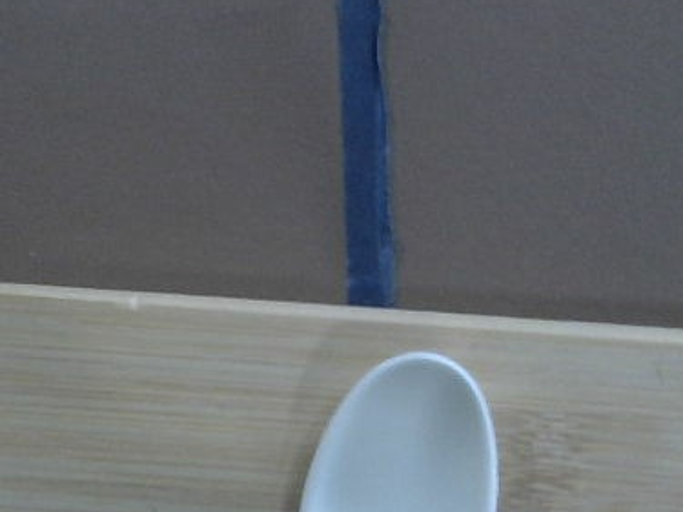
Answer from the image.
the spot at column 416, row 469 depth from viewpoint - 14.8 cm
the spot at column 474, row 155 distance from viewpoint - 17.3 cm
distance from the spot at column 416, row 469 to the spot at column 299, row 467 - 2.2 cm
